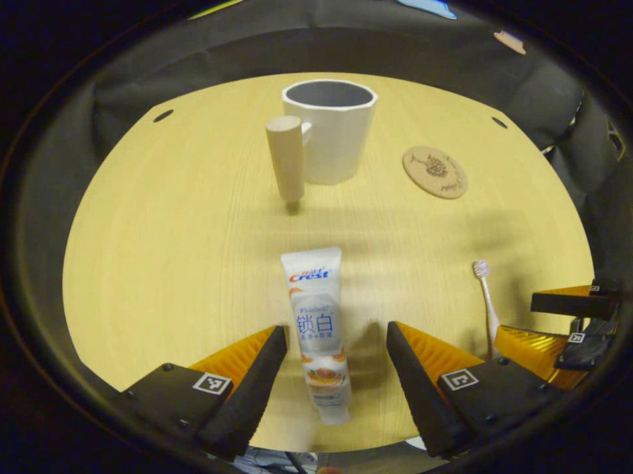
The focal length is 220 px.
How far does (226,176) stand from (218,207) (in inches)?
1.94

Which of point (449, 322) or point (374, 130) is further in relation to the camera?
point (374, 130)

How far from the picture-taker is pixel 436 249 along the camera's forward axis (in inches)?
7.15

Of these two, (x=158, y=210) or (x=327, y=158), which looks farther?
(x=158, y=210)

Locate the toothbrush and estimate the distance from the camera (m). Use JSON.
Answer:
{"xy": [486, 297], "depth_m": 0.154}

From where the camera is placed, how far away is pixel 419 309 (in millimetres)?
158

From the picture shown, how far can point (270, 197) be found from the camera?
0.21 meters

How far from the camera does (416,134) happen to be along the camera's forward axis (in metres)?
0.26

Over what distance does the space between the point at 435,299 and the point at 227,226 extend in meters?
0.21

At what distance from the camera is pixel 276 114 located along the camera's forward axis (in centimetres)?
28.2

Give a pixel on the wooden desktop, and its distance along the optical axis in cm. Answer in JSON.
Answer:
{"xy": [176, 230], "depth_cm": 19.7}

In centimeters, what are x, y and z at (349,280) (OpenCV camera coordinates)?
(2.8, 4.2, 17.2)

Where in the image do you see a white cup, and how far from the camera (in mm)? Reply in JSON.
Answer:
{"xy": [331, 136], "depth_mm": 149}

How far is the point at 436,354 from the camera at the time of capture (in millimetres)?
85

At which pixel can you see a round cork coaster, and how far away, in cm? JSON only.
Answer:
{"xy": [435, 171], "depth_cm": 22.0}

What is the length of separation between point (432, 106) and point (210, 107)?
465 mm

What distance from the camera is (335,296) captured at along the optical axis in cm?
15.0

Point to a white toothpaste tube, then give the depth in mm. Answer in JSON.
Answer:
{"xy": [318, 328], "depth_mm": 132}

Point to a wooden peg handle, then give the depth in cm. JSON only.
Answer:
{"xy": [286, 157], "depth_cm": 12.6}

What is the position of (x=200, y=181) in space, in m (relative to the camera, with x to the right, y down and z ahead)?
(-0.144, -0.078, 0.225)

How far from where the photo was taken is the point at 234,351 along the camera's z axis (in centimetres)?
10.1

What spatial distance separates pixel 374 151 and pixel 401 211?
0.335 feet

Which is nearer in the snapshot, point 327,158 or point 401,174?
point 327,158
